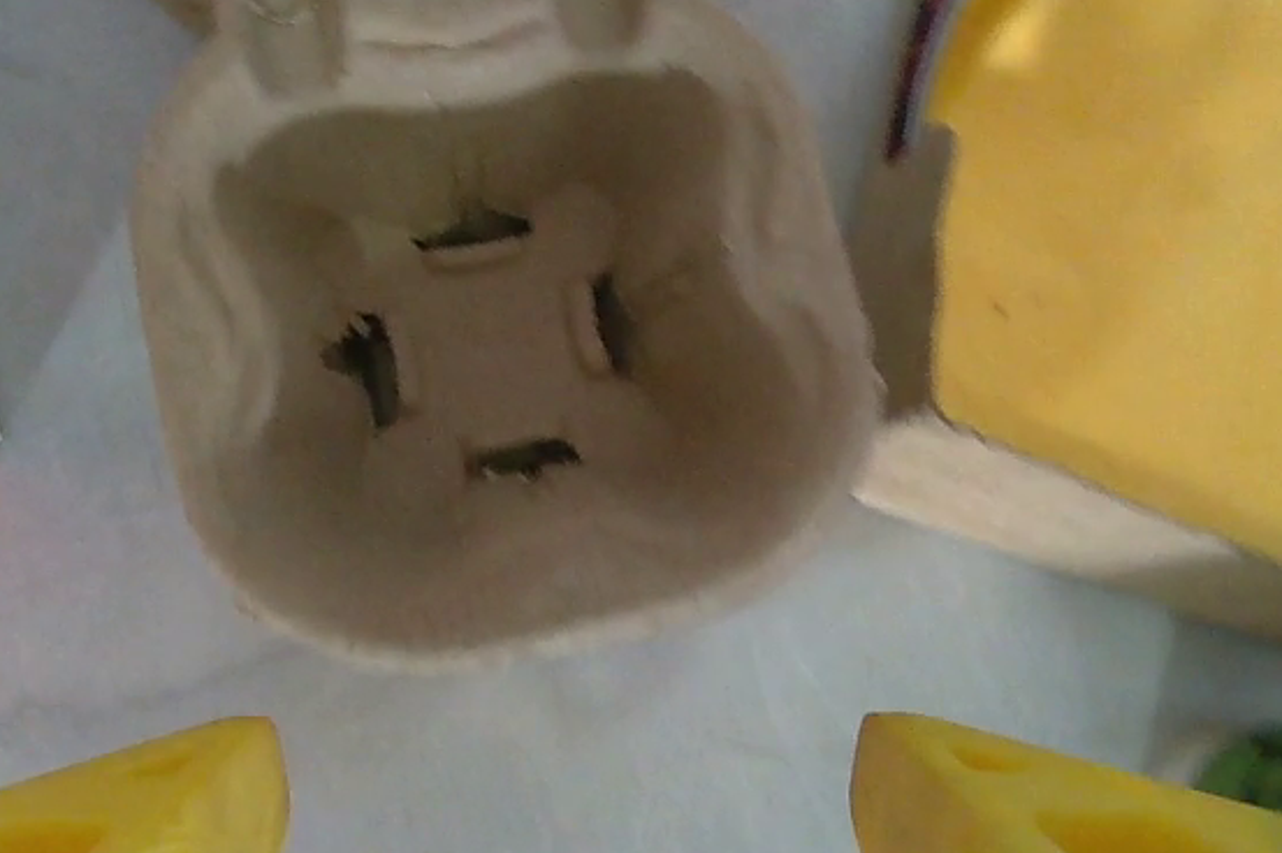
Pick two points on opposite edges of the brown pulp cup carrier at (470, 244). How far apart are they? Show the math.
Physical span ≈ 10.4 cm
Edges: (138, 274), (831, 212)
Apparent span = √((831 − 138)² + (274 − 212)²) = 696 px
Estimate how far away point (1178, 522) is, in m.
0.163
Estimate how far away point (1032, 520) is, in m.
0.188
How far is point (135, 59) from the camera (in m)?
0.205
